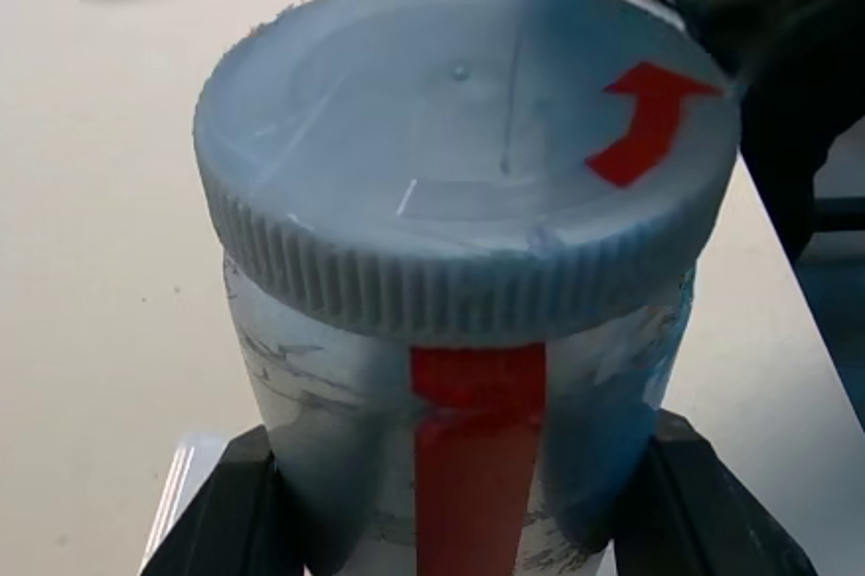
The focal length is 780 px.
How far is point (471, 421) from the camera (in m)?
0.08
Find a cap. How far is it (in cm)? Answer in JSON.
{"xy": [449, 158], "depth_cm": 7.1}
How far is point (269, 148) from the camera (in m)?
0.07
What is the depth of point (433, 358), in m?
0.07
